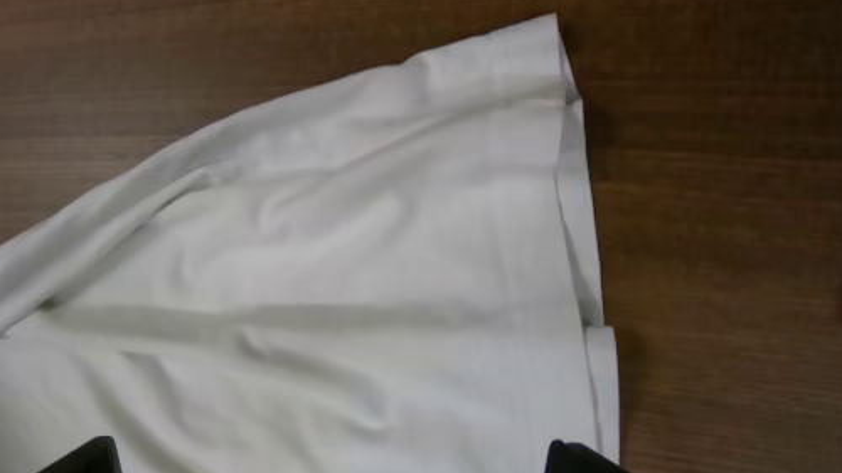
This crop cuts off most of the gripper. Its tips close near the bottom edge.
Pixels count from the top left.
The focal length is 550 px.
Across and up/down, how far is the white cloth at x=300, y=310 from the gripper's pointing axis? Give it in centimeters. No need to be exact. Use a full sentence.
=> In the end effector's frame, pointing the fingers straight at the white cloth at x=300, y=310 calls for a shift of 2 cm left and 5 cm down.
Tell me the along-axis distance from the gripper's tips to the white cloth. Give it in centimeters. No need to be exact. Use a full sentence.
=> In the gripper's forward direction, the gap from the tips to the white cloth measures 15 cm.
